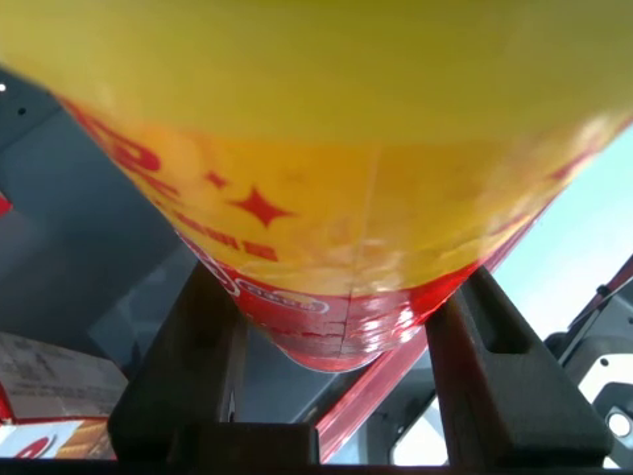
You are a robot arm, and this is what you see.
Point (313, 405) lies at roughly 23.9 cm from the camera.
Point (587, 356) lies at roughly 35.8 cm from the camera.
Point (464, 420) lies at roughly 7.9 cm from the camera.
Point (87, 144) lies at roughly 30.1 cm from the camera.
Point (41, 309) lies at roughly 25.6 cm from the camera.
